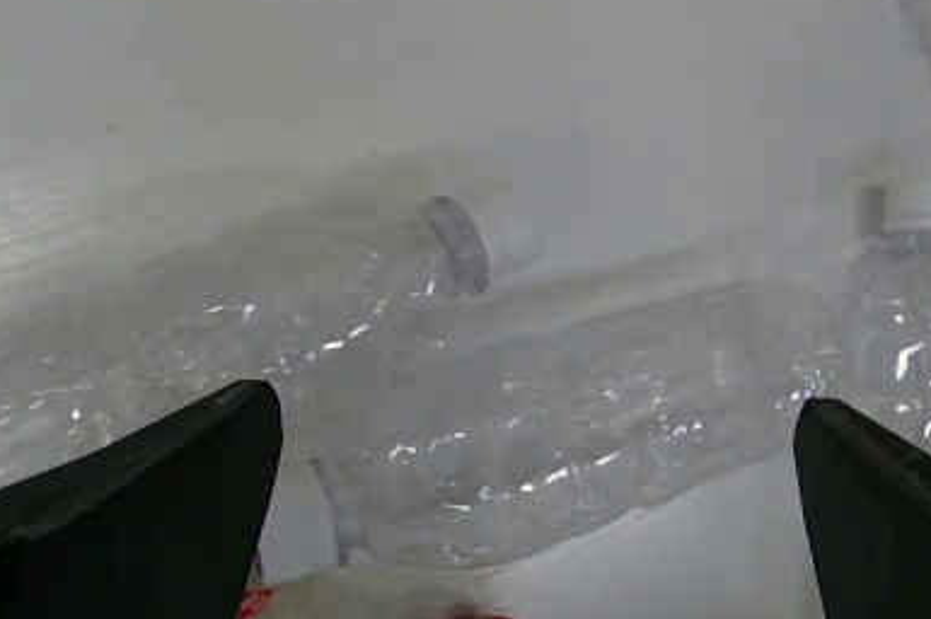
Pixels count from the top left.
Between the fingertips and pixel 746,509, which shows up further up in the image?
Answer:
The fingertips.
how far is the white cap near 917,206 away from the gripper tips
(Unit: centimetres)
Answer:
Around 27.8 cm.
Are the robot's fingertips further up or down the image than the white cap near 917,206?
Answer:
Down.
